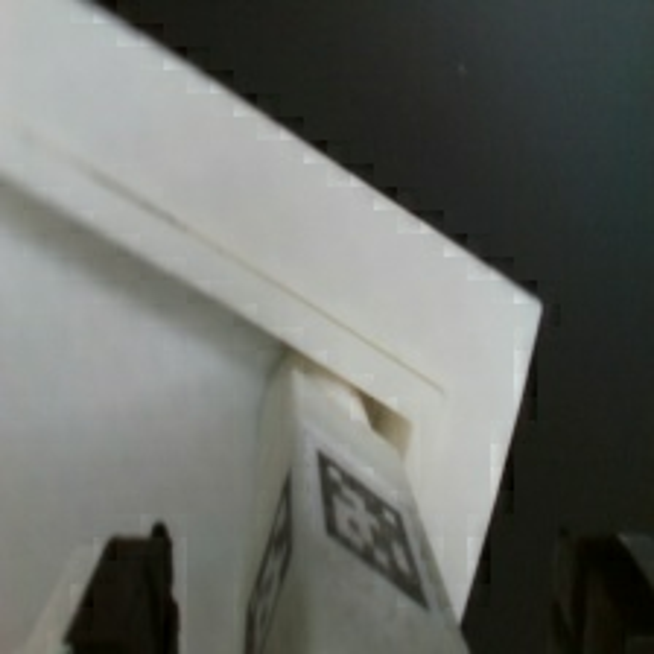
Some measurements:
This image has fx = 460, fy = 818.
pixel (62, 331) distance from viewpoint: 13.1 cm
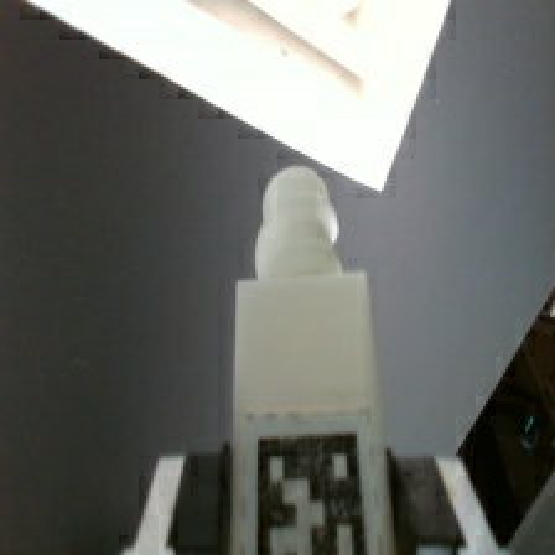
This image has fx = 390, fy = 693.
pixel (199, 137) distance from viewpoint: 20.5 cm
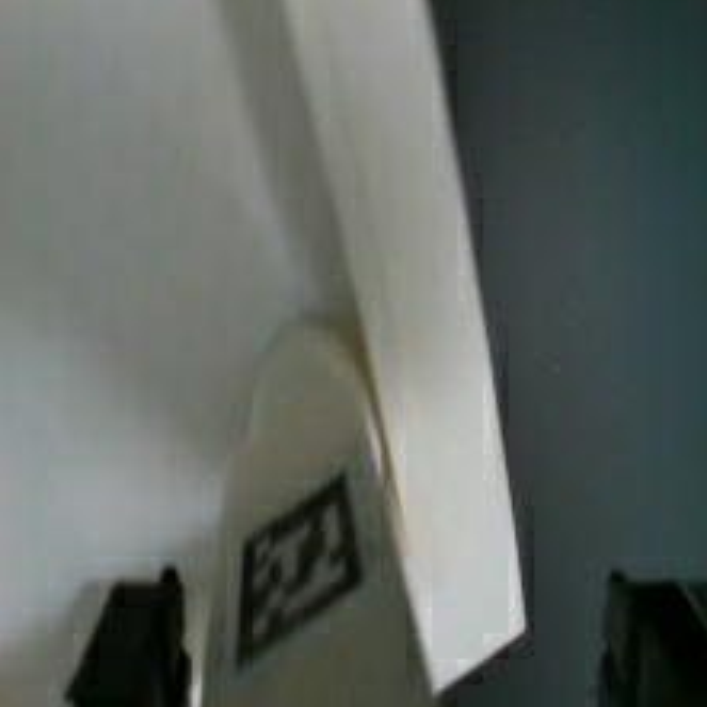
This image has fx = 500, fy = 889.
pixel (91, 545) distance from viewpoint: 14.3 cm
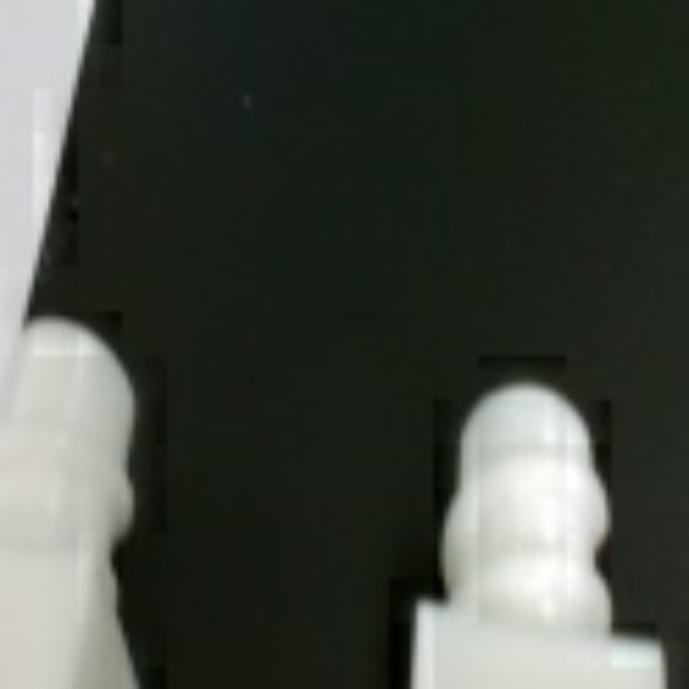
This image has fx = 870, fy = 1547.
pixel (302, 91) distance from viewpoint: 19.0 cm
